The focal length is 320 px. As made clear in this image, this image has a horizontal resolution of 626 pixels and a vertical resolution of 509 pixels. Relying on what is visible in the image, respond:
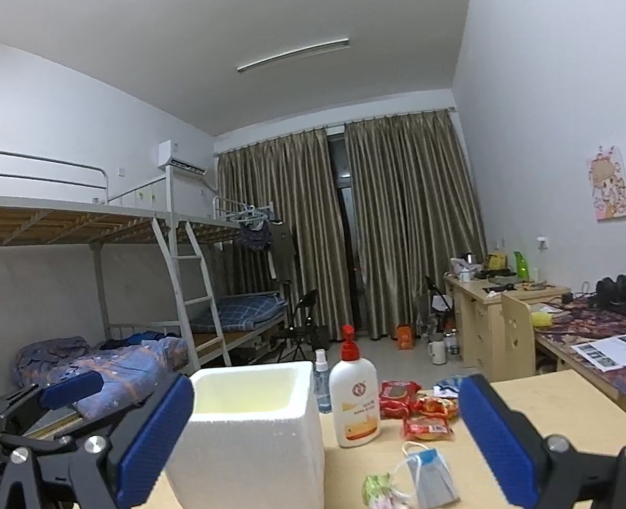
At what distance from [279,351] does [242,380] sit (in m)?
3.33

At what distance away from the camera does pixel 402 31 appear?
2460 mm

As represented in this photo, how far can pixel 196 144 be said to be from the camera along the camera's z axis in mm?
4037

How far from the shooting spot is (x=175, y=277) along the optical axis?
1.89 metres

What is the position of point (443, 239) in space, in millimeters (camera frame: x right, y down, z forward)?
(1515, -196, 3506)

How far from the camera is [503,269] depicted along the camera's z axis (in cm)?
250.2

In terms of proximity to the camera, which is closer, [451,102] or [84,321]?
[84,321]

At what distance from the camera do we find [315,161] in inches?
156.13

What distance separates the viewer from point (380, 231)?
3673mm

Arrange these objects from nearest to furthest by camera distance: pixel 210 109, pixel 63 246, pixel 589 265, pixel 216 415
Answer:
pixel 216 415
pixel 589 265
pixel 63 246
pixel 210 109

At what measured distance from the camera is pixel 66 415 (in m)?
1.05

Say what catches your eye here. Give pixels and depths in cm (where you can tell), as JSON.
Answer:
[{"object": "small spray bottle", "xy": [321, 379]}, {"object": "folded blue face mask", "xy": [431, 478], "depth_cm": 25.5}, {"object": "white foam box", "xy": [251, 449], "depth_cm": 25.8}]

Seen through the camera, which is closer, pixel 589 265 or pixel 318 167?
pixel 589 265

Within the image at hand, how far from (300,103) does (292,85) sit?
16.61 inches

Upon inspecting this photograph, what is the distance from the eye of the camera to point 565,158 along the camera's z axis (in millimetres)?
1263

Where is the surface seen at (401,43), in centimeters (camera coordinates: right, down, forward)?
(86.8, -219.7, 266.5)

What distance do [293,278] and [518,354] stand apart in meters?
3.23

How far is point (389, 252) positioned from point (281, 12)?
9.181 feet
